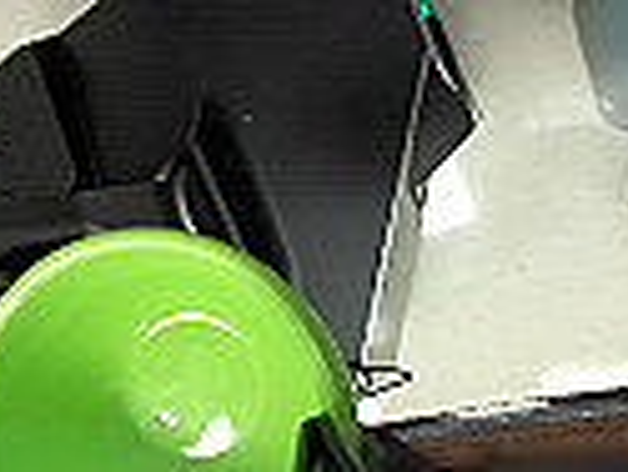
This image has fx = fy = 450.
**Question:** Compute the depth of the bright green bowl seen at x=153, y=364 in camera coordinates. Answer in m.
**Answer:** Close to 0.184 m.

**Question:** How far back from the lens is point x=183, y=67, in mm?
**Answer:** That's 459 mm.

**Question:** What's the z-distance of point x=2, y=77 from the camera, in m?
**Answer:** Approximately 0.557 m.

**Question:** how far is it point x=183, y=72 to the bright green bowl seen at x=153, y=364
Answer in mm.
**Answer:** Looks like 362 mm.

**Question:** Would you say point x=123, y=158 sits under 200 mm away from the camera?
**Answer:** no

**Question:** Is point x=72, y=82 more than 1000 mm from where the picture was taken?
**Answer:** no

